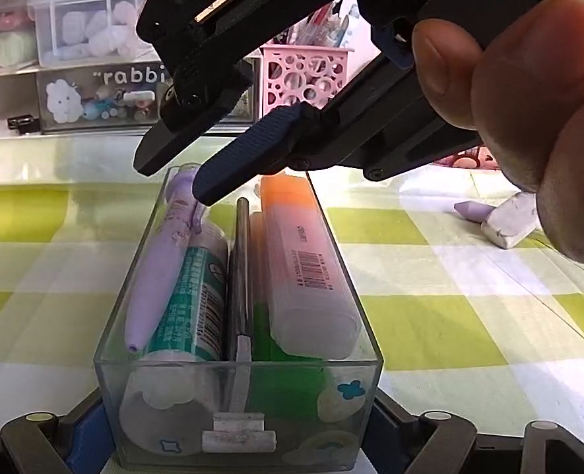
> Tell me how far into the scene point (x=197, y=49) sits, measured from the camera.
About 12.8 cm.
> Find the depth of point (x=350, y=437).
About 11.9 cm.
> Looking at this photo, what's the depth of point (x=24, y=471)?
About 6.7 cm.
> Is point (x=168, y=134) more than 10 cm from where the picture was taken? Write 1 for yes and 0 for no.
1
